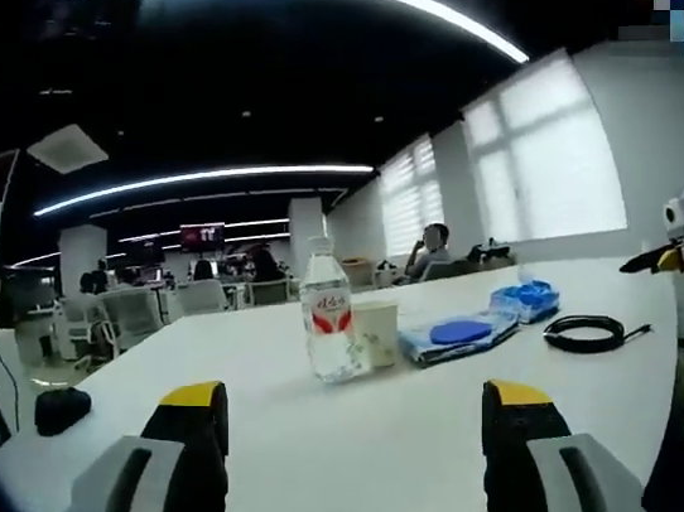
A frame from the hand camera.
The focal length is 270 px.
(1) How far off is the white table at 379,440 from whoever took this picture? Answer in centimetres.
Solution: Approx. 17.4cm.
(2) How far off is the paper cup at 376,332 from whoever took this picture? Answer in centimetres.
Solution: Approx. 32.2cm.
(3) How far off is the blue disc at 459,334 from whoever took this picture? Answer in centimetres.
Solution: Approx. 35.9cm.
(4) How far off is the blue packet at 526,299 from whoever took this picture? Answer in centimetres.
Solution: Approx. 39.3cm.
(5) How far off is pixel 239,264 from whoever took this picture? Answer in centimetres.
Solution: Approx. 459.4cm.
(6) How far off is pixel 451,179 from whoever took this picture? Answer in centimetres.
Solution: Approx. 332.9cm.
